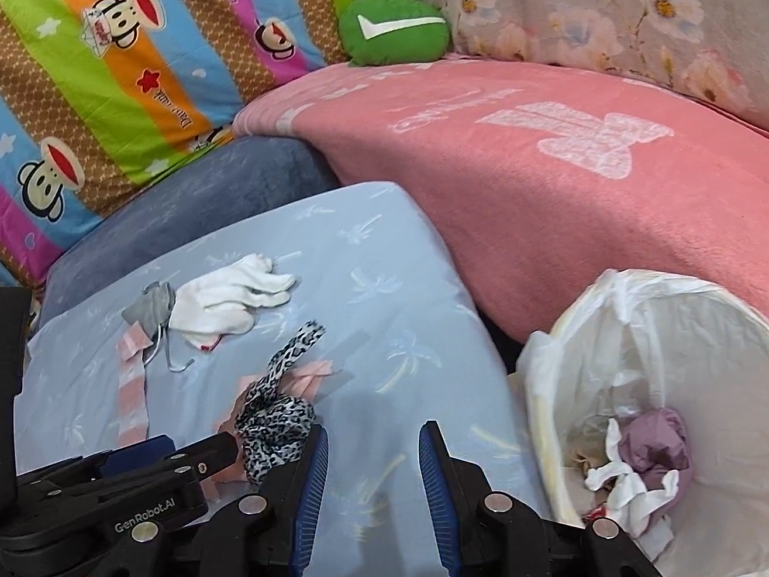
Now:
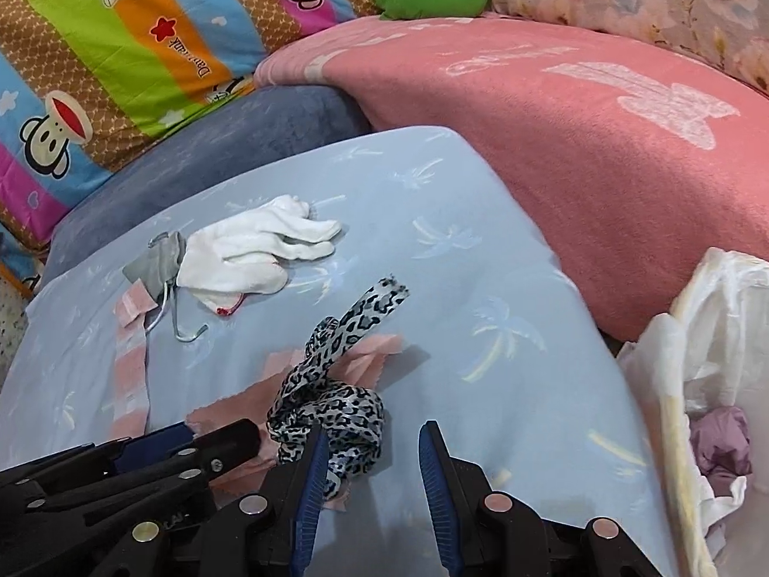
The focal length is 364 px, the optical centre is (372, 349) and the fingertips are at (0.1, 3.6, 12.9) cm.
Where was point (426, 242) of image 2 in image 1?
[359, 289]
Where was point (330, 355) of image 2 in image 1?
[274, 375]
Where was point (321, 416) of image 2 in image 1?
[269, 417]
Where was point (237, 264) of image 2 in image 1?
[215, 311]
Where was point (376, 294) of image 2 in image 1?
[303, 332]
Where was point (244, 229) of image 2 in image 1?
[220, 283]
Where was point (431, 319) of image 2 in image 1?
[357, 348]
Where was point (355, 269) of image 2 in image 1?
[305, 313]
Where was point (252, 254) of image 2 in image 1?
[226, 303]
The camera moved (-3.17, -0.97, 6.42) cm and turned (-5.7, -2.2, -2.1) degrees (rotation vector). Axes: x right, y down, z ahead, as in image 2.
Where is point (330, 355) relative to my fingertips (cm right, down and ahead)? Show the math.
Match in image 1: (274, 375)
Lens distortion: too large to triangulate
Depth by eye ~ 14.2 cm
Right of the camera = (x - centre x) * depth / focal length = (330 - 372) * 14.2 / 364 = -1.6 cm
Down from the camera = (y - centre y) * depth / focal length = (355 - 349) * 14.2 / 364 = 0.2 cm
Offset = (right, down, depth) - fingertips = (-1.6, 0.2, 14.2) - (0.1, 3.6, 12.9) = (-1.7, -3.4, 1.3) cm
Between the fingers? no
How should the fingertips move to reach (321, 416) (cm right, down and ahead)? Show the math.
Match in image 1: (269, 417)
Lens distortion: small
Without the rotation = (269, 417) rotated by (5.7, 2.2, 2.1) degrees = (283, 376)
Shift in y = 376 - 416 = -40 px
Pixels from centre = 376 - 349 = 27 px
Depth = (focal length * move down - pixels from centre * move ahead) / shift = (364 * (-0.97) - 27 * 6.42) / (-40) = (-353.08 - 173.34) / (-40) = -526.42 / (-40) = 13.2 cm
Right of the camera = (x - centre x) * depth / focal length = (321 - 372) * 13.2 / 364 = -1.8 cm
Down from the camera = (y - centre y) * depth / focal length = (416 - 349) * 13.2 / 364 = 2.4 cm
Offset = (right, down, depth) - fingertips = (-1.8, 2.4, 13.2) - (0.1, 3.6, 12.9) = (-1.9, -1.2, 0.3) cm
Between the fingers? maybe
